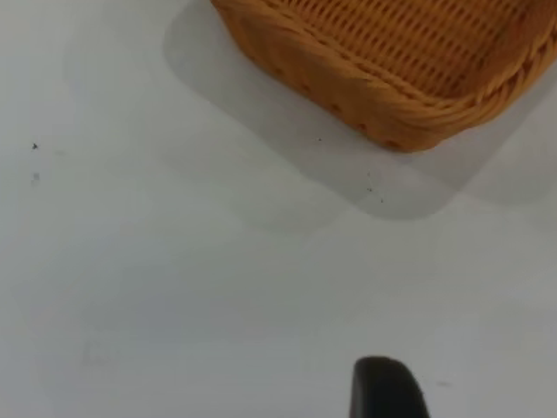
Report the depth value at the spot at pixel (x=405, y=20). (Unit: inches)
~20.6 inches
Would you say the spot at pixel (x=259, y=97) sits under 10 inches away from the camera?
No
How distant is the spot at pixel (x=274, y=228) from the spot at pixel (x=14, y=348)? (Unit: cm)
~15.1 centimeters
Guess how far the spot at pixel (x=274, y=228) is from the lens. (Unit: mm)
~471 millimeters
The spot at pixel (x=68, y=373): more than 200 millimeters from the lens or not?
Yes
